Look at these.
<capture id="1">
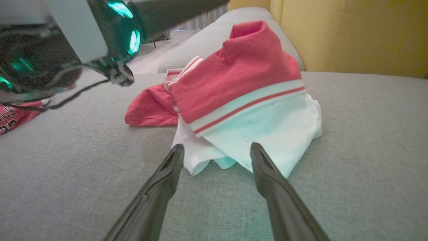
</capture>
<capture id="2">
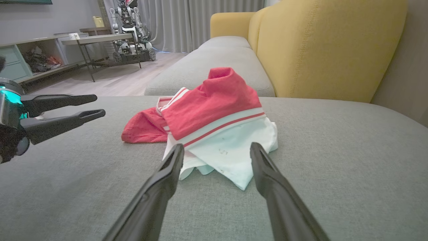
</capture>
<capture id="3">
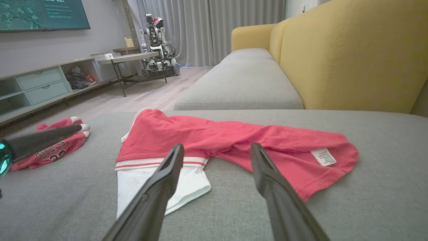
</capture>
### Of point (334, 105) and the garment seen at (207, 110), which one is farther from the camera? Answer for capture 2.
point (334, 105)

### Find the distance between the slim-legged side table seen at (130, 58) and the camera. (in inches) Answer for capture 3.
about 80.6in

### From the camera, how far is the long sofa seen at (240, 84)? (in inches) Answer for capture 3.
about 29.8in

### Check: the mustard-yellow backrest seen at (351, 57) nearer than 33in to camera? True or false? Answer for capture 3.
true

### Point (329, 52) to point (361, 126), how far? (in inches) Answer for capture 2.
about 11.6in

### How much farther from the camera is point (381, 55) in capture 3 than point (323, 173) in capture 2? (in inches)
8.7in

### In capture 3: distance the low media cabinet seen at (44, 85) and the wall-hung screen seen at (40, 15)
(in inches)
about 35.3in

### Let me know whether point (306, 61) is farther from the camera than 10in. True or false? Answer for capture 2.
true

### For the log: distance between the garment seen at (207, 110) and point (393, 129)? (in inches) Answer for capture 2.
about 14.8in

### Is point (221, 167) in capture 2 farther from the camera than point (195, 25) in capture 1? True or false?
false

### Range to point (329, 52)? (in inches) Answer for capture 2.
about 19.2in

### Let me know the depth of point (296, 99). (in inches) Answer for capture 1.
about 7.3in

